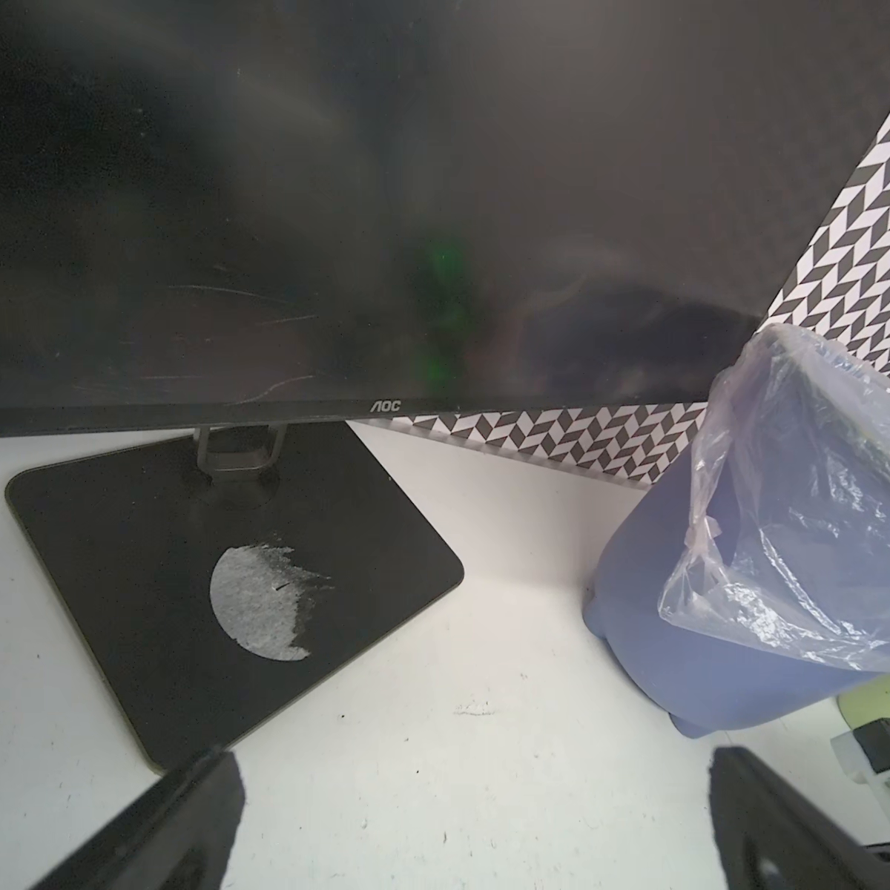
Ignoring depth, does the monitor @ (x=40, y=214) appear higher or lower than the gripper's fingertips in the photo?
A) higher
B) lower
A) higher
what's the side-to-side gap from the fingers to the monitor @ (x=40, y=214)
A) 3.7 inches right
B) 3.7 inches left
B) 3.7 inches left
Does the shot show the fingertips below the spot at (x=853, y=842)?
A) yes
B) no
B) no
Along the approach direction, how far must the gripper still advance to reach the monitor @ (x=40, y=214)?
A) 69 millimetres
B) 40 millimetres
A) 69 millimetres
